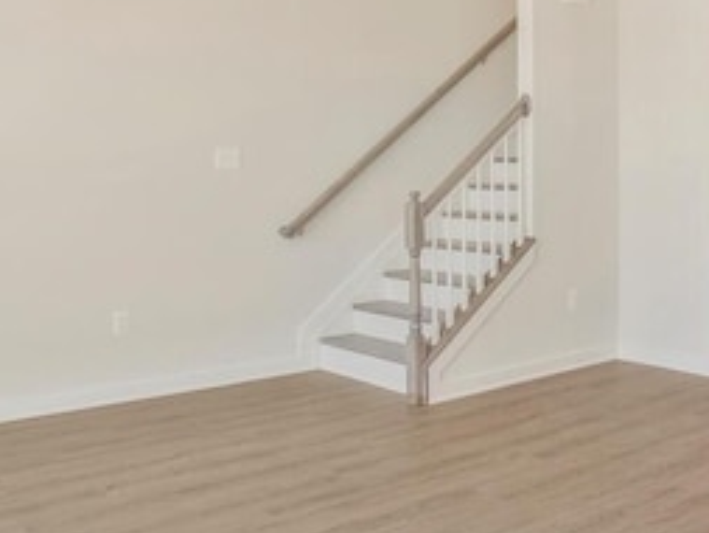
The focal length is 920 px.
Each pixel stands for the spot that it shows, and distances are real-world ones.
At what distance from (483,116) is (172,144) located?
234 centimetres

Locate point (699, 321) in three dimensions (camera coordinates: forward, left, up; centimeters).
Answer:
(538, -205, -32)

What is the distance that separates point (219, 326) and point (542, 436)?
78.0 inches

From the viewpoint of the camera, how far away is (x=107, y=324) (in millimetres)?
5002

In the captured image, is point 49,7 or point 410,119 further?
point 410,119

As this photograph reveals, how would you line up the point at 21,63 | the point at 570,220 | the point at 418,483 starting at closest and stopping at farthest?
the point at 418,483, the point at 21,63, the point at 570,220

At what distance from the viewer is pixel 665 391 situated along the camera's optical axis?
5.04 m

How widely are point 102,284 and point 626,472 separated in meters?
2.76

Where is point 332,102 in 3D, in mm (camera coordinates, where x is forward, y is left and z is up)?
(5628, 129, 1017)

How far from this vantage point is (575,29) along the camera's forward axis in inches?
212

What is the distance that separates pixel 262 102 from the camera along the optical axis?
17.6 feet

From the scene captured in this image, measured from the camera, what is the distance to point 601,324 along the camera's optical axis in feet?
18.9

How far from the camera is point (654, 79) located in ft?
17.9

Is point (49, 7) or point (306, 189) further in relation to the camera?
point (306, 189)

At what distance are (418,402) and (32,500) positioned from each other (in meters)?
1.93

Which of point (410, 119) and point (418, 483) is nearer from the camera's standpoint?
point (418, 483)

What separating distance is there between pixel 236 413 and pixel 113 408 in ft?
2.14

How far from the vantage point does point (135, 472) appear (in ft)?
13.2

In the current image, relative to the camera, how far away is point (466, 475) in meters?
3.86

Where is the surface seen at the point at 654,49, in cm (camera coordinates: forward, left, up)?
(542, -185, 134)

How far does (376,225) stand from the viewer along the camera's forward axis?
5982 mm

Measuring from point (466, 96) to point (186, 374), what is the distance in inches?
103

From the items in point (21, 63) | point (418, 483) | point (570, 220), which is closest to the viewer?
point (418, 483)
